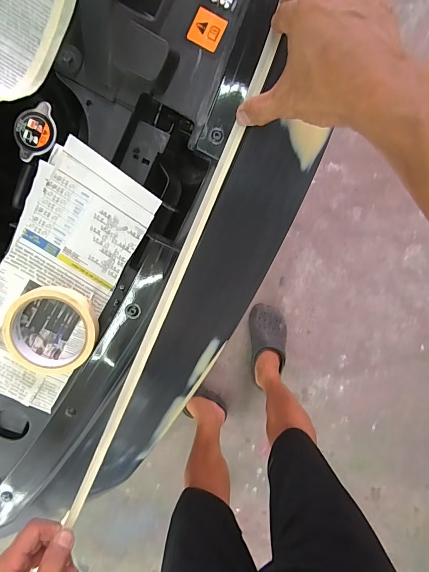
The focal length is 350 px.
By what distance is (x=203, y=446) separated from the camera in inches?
35.32

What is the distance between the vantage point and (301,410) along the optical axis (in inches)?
30.84

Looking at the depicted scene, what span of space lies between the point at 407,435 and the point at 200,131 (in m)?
1.20

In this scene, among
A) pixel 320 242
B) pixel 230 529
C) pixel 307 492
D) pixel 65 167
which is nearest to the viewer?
pixel 65 167

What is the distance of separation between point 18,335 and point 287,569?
464mm

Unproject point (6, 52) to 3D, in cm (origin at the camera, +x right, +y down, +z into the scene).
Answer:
(-20.6, -23.1, 34.4)

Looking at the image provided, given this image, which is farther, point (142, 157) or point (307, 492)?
point (307, 492)

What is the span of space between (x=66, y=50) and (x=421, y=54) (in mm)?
1130

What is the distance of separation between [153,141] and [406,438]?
1.23 meters

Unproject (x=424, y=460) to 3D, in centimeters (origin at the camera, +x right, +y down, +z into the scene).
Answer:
(69.9, 58.0, 115.3)

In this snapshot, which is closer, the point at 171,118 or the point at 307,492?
the point at 171,118

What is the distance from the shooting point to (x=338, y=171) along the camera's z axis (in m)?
1.06

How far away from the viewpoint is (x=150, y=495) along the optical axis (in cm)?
120.9

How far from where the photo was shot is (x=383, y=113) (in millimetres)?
228

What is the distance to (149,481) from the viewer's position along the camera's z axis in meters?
1.20

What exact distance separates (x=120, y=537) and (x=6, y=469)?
1041mm

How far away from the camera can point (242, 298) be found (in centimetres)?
43.5

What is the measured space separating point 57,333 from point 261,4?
0.40 meters

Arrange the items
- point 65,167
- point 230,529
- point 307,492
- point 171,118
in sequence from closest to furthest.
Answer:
point 65,167 → point 171,118 → point 307,492 → point 230,529

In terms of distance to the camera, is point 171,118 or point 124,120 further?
point 171,118

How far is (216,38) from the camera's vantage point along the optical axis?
0.35 metres

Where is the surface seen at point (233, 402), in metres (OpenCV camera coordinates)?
(0.064, 0.386, 1.152)

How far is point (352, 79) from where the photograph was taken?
0.24m
